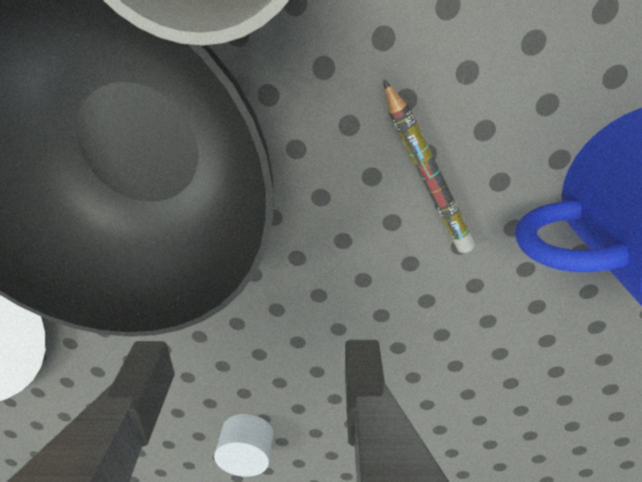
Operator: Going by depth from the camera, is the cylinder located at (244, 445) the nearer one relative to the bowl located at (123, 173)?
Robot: no
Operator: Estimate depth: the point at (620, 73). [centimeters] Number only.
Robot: 21.2
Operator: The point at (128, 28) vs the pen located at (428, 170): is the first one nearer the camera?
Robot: yes
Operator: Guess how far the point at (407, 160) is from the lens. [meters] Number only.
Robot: 0.240
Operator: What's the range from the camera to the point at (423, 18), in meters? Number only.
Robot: 0.205
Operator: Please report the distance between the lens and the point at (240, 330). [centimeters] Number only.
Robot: 31.0
